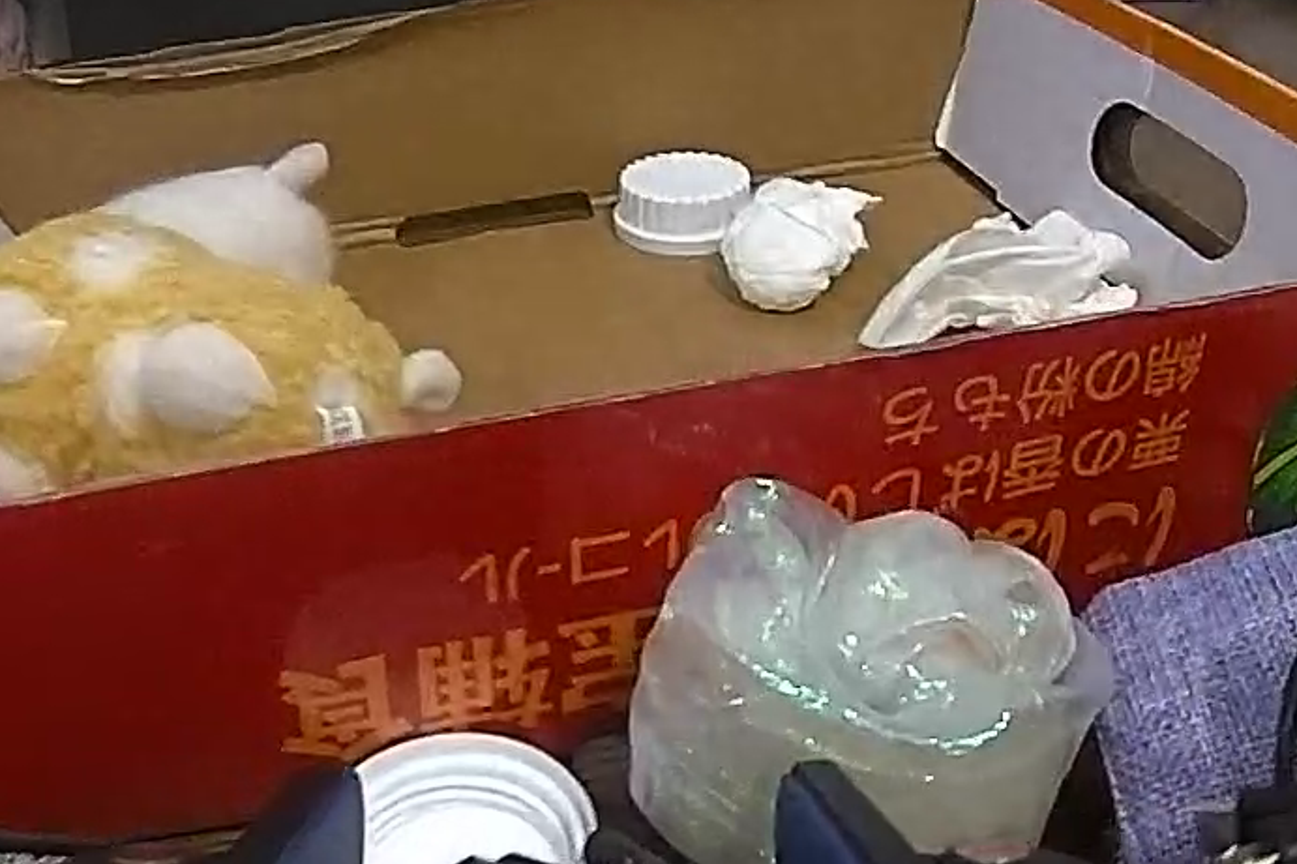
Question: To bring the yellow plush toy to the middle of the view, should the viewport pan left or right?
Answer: left

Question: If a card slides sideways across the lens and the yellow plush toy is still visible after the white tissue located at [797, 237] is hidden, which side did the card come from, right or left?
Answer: right

